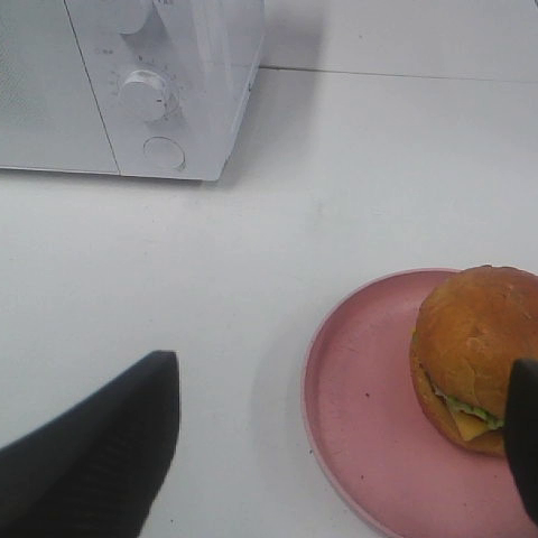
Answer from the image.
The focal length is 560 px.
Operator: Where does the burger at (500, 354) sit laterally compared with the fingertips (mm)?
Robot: right by 84 mm
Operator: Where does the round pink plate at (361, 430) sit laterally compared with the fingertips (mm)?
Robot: right by 11 mm
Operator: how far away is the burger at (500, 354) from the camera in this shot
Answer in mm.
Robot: roughly 301 mm
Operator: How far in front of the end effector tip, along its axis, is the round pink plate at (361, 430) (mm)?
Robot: roughly 196 mm
